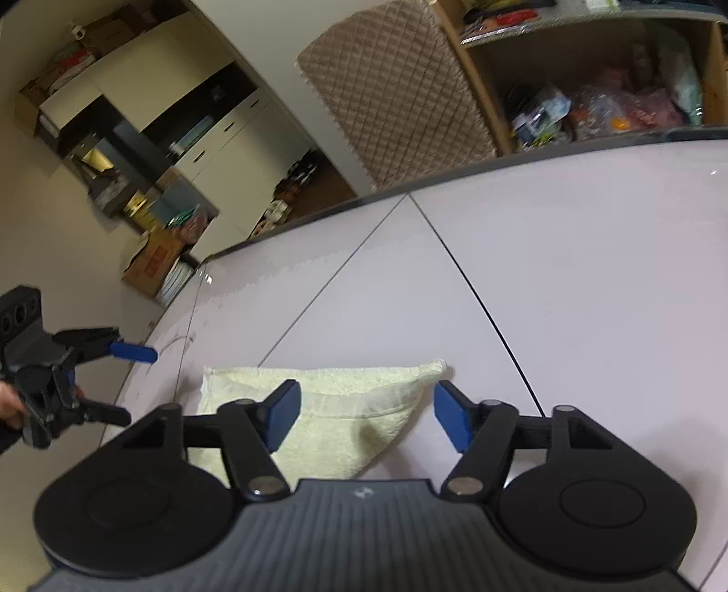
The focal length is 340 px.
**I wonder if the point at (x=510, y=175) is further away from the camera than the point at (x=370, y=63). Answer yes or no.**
no

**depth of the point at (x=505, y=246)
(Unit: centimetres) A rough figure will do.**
about 22 cm

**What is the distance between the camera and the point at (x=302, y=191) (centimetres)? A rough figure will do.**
about 240 cm

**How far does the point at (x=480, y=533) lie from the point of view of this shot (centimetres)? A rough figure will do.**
about 4 cm

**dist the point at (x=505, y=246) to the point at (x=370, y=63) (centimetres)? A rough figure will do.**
about 80 cm

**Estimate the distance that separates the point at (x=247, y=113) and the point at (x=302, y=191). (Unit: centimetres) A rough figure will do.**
about 80 cm

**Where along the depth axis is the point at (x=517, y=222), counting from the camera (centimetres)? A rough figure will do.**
about 23 cm

